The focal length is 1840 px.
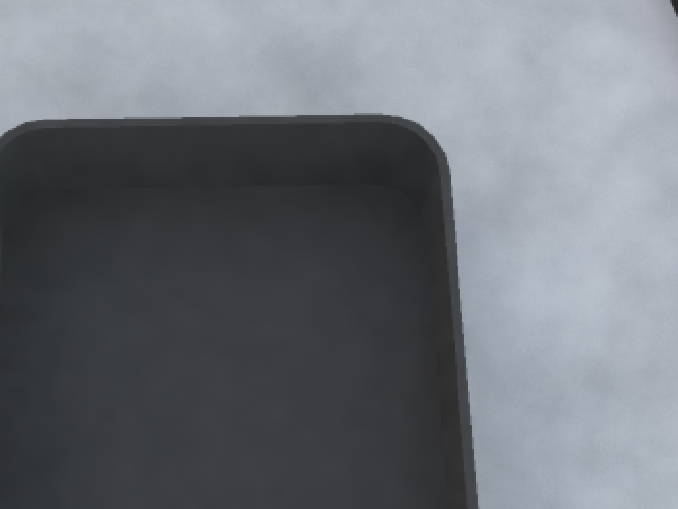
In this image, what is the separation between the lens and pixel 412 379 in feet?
2.552

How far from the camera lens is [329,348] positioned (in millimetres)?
782

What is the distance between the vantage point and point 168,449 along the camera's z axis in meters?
0.759

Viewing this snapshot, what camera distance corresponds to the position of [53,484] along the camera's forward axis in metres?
0.750
